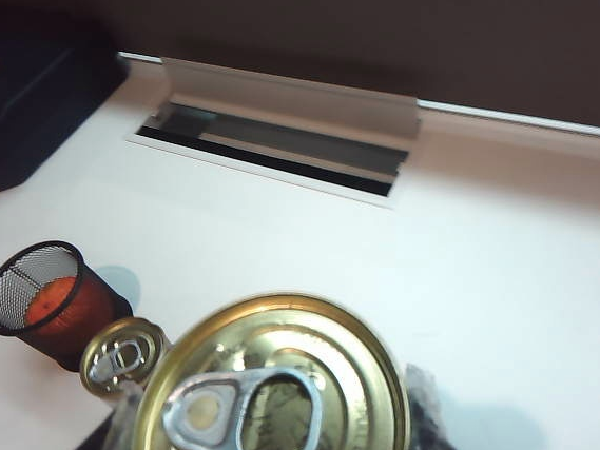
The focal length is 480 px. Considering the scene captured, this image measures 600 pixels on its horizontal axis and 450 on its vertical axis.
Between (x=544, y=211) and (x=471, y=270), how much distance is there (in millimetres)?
100

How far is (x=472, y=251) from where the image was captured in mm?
461

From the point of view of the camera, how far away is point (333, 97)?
57.2 centimetres

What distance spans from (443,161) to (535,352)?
22.8cm

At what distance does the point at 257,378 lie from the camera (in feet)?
0.323

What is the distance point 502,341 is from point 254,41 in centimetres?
45.4

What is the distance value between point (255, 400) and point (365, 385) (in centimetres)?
2.2

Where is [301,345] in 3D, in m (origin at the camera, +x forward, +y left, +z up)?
(0.103, 0.000, -0.026)

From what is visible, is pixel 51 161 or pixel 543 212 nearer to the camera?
pixel 543 212

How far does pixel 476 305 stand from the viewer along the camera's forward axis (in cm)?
42.9

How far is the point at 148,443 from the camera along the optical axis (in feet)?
0.312

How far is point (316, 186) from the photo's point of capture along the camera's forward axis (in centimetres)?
55.3

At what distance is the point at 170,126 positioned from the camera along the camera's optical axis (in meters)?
0.674

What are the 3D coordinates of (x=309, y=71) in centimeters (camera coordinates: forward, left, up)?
(60.8, -1.2, 19.6)

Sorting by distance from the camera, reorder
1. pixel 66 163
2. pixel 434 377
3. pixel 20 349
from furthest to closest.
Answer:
pixel 66 163 → pixel 20 349 → pixel 434 377

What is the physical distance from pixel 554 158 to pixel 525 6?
0.168 metres

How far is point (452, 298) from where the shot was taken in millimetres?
437

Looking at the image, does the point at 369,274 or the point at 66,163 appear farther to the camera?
the point at 66,163

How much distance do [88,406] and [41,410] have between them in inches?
1.85

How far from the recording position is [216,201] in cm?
57.1

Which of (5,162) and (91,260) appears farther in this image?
(5,162)

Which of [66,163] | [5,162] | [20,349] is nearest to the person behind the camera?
[20,349]

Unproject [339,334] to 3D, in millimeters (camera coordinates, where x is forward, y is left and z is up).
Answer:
(104, -8, -24)
